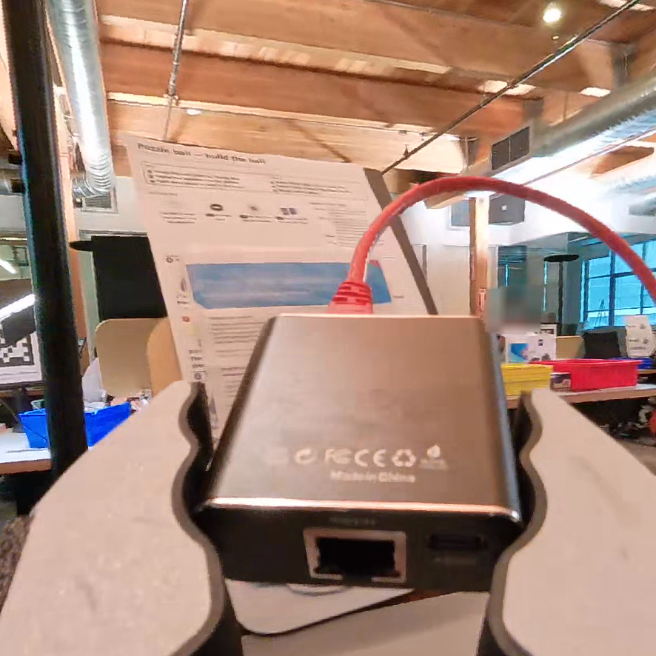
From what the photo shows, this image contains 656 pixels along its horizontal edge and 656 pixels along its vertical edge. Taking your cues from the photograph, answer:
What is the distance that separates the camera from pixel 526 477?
3.68 inches

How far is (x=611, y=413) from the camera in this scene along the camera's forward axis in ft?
7.468

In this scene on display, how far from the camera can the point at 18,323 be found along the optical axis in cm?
164.3

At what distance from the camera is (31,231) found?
0.856m

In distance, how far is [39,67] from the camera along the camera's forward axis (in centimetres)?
86.7

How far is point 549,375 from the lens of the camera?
7.249ft

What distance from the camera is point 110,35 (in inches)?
212.25

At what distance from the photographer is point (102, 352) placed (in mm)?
1712

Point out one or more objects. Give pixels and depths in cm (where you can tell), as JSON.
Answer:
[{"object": "black switch", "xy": [362, 412], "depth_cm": 10.7}, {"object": "red cord", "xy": [603, 232]}]
